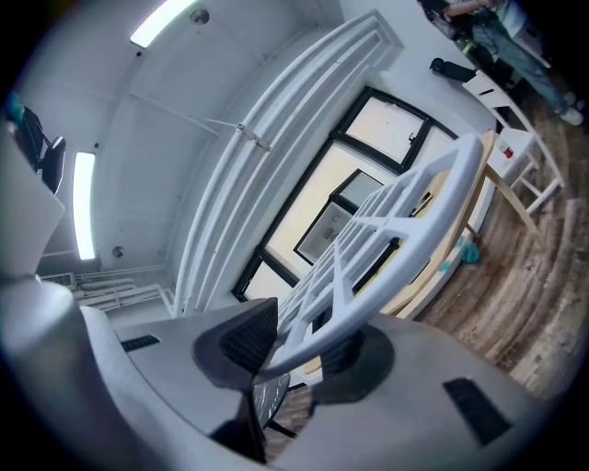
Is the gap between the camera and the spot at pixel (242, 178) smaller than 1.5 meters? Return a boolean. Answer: True
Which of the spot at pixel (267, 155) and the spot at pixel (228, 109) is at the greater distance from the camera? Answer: The spot at pixel (228, 109).
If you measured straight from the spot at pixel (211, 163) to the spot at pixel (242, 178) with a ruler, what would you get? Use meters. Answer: About 0.88 meters.
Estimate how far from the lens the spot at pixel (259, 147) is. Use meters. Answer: About 1.06 meters.
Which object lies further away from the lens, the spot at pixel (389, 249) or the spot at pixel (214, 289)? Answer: The spot at pixel (214, 289).
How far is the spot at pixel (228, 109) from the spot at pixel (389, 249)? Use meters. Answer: About 2.40 meters.
